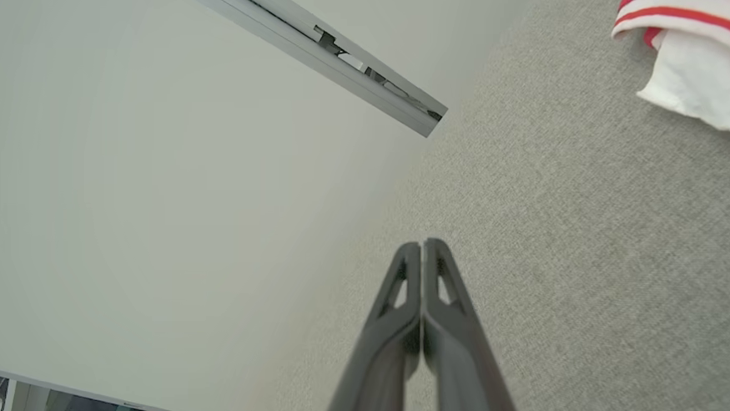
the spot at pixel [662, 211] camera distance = 14.7cm
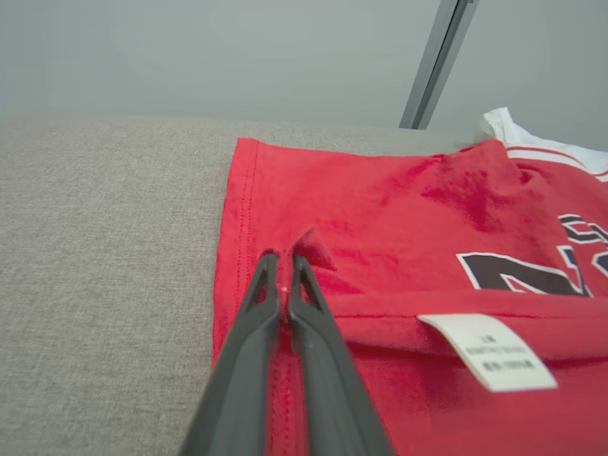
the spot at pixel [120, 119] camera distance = 31.5cm
